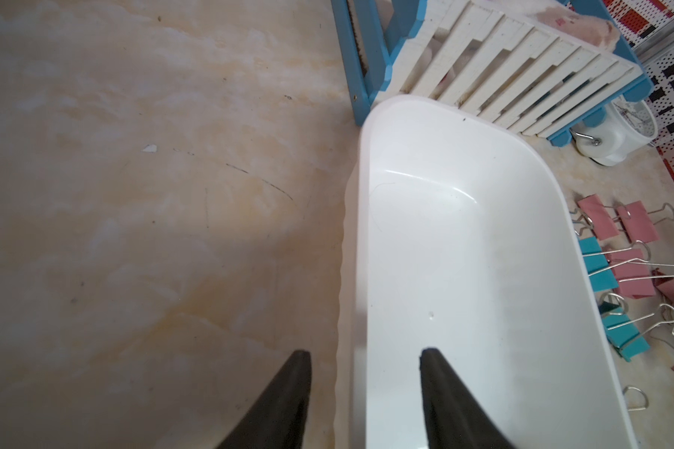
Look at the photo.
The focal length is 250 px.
Fingertips to the white alarm clock located at (627, 130): how far?
(1) 44.7 centimeters (2) 70.9 centimeters
1
